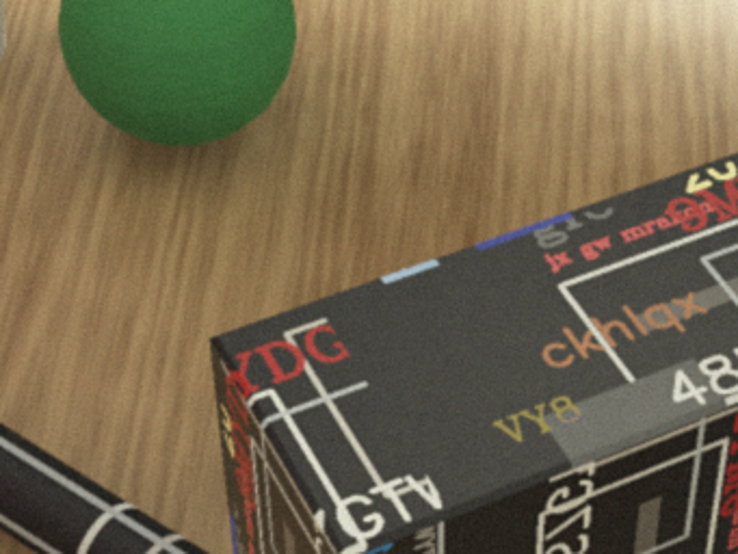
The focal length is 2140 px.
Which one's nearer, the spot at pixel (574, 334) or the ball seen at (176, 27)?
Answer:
The spot at pixel (574, 334).
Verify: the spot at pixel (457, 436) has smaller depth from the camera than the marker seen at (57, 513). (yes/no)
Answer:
Yes.
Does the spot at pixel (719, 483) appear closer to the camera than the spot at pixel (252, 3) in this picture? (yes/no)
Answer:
Yes.
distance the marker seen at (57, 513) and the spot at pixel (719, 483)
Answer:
21.3 cm.
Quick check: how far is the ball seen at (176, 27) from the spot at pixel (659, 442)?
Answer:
28.1 cm.
